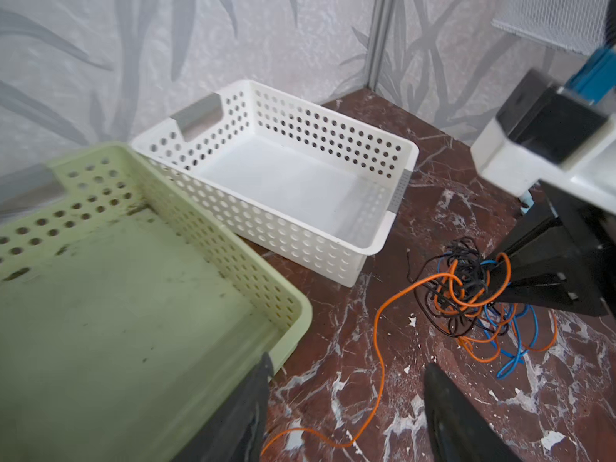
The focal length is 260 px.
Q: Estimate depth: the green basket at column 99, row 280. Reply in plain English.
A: The green basket at column 99, row 280 has a depth from the camera of 10.7 inches.
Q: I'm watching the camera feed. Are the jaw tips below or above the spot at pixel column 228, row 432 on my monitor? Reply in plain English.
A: In the picture, the jaw tips are above the spot at pixel column 228, row 432.
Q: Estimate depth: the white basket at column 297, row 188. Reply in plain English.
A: The white basket at column 297, row 188 has a depth from the camera of 15.5 inches.
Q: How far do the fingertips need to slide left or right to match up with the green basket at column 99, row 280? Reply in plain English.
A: To line the gripper up with the green basket at column 99, row 280, it needs to move 10.1 inches left.
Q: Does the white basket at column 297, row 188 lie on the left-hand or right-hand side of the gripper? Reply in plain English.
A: With the gripper as reference, the white basket at column 297, row 188 sits to the left.
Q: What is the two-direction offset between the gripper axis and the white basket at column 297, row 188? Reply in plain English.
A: The sideways and vertical offset from the gripper's axis to the white basket at column 297, row 188 is 2.8 inches left and 1.5 inches down.
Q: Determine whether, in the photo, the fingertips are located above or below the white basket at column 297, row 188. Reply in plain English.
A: In the photo, the fingertips are below the white basket at column 297, row 188.
